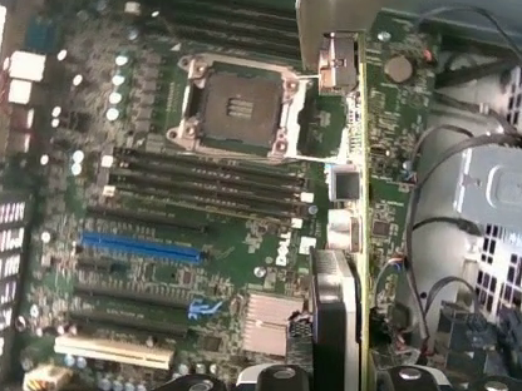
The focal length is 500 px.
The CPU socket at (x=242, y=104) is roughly 8.8 centimeters across.
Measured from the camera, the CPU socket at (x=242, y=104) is 37.6 centimeters away.
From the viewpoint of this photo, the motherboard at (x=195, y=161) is 37.5 centimeters away.
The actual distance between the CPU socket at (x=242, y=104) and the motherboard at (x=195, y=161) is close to 5.6 centimeters.
